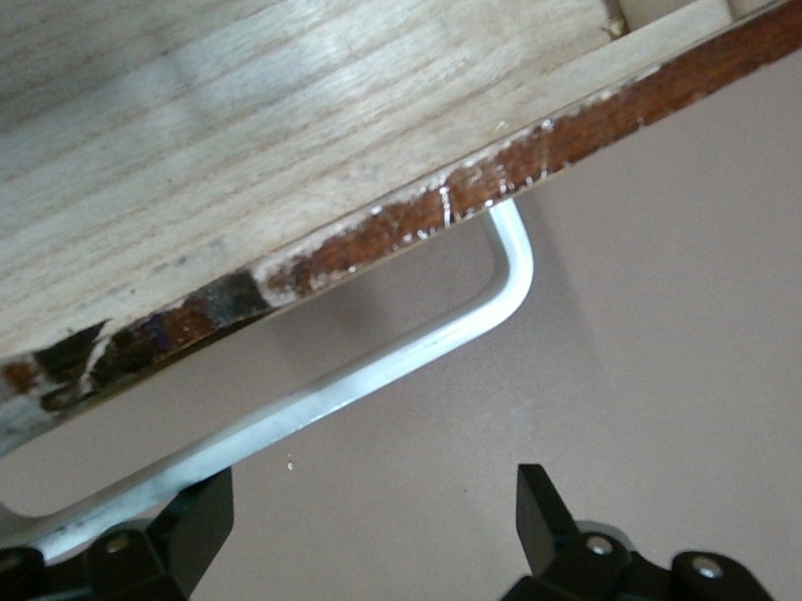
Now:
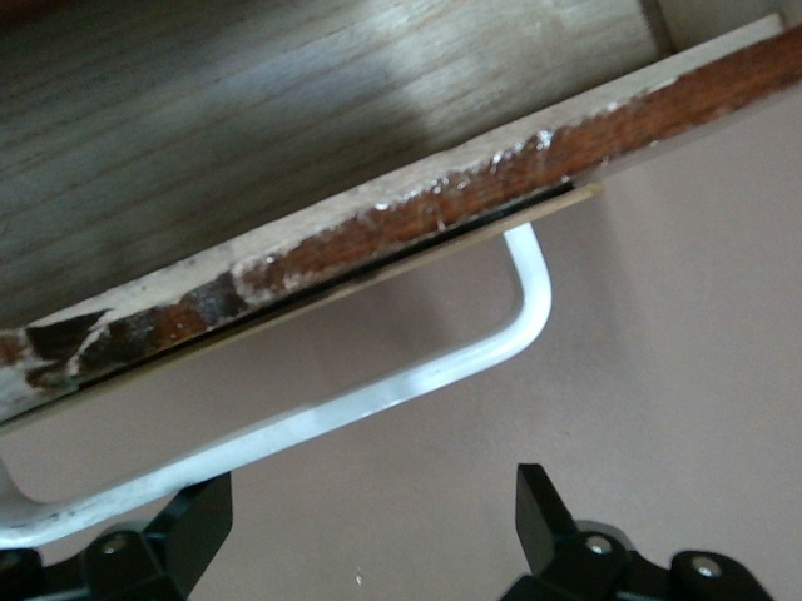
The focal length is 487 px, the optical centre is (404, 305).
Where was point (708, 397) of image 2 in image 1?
[610, 260]
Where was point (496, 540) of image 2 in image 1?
[423, 412]
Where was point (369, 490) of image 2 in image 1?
[293, 377]
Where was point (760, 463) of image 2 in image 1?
[655, 318]
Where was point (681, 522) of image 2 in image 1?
[589, 378]
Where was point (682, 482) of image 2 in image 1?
[590, 341]
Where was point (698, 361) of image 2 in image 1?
[600, 226]
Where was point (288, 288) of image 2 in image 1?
moved
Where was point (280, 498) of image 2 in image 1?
[200, 395]
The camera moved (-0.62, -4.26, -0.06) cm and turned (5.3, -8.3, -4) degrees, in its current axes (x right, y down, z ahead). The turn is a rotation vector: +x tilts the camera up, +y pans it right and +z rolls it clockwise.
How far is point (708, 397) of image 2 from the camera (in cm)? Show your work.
In image 1: (610, 260)
Lens distortion: small
Corrected for the turn = (610, 260) rotated by (-5.3, 8.3, 4) degrees = (700, 322)
Parallax in y = 322 - 397 = -75 px
Pixels from centre = 322 - 305 = 17 px
Depth = (focal length * move down - pixels from centre * move ahead) / parallax = (487 * (-4.26) - 17 * (-0.06)) / (-75) = (-2074.62 - (-1.02)) / (-75) = -2073.6 / (-75) = 27.6 cm
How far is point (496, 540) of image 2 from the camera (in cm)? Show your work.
In image 1: (423, 412)
Lens distortion: small
Corrected for the turn = (423, 412) rotated by (-5.3, 8.3, 4) degrees = (486, 466)
Parallax in y = 466 - 540 = -74 px
Pixels from centre = 466 - 305 = 161 px
Depth = (focal length * move down - pixels from centre * move ahead) / parallax = (487 * (-4.26) - 161 * (-0.06)) / (-74) = (-2074.62 - (-9.66)) / (-74) = -2064.96 / (-74) = 27.9 cm
